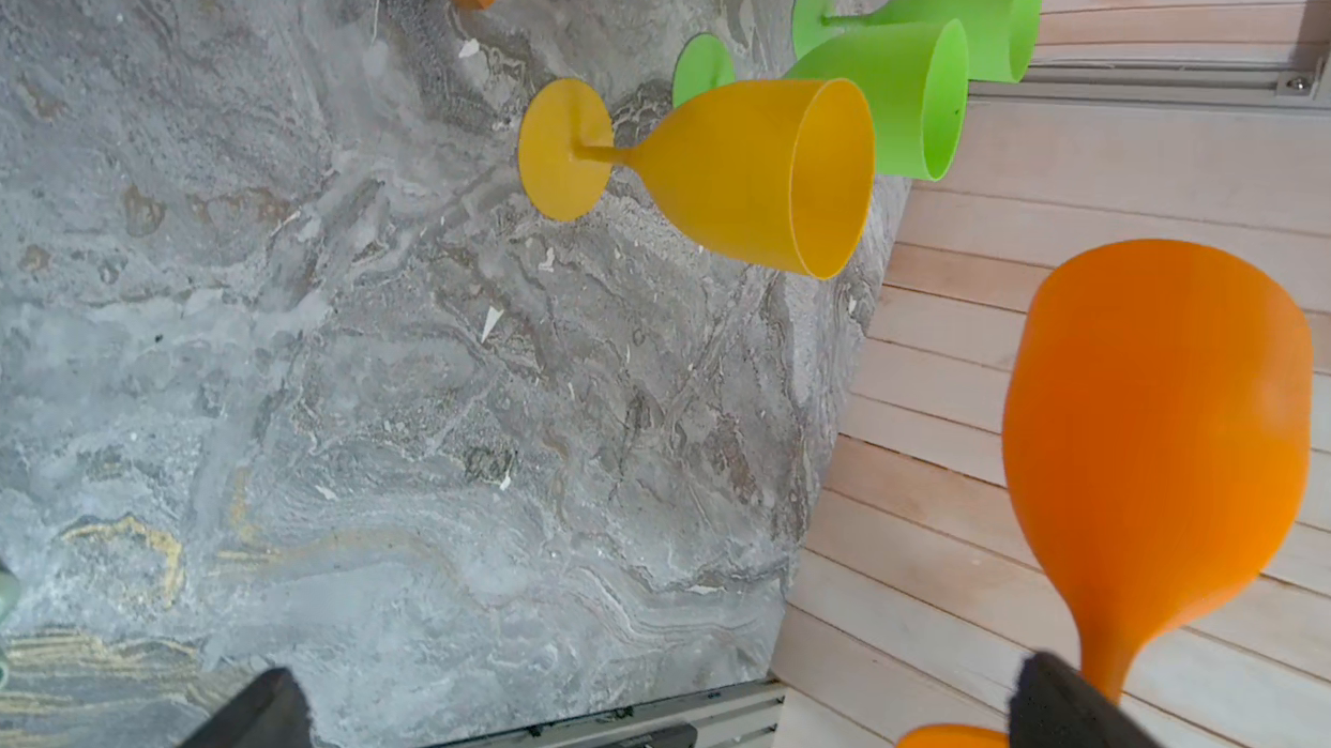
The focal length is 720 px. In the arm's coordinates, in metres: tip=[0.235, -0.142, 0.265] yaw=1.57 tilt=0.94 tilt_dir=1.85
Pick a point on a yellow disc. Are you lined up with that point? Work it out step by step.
Yellow disc: pixel (566, 119)
Spot straight below the gripper: (68, 329)
Error right in the picture ≈ 0.228 m
Error up in the picture ≈ 0.057 m
Picture right, in the arm's axes = (cos(yaw), sin(yaw)) = (cos(1.57), sin(1.57)) = (0.001, 1.000)
Picture up, in the arm's axes = (-sin(yaw), cos(yaw)) = (-1.000, 0.001)
Move = error right × picture right + error up × picture up = 0.228 × (0.001, 1.000) + 0.057 × (-1.000, 0.001) = (-0.057, 0.228) m
New position = tip + move = (0.235, -0.142) + (-0.057, 0.228) = (0.178, 0.086) m
Distance to move = √((-0.057)² + 0.228²) = 0.235 m
Lined up (within 0.02 m)? 0.235 ≥ 0.02, so no
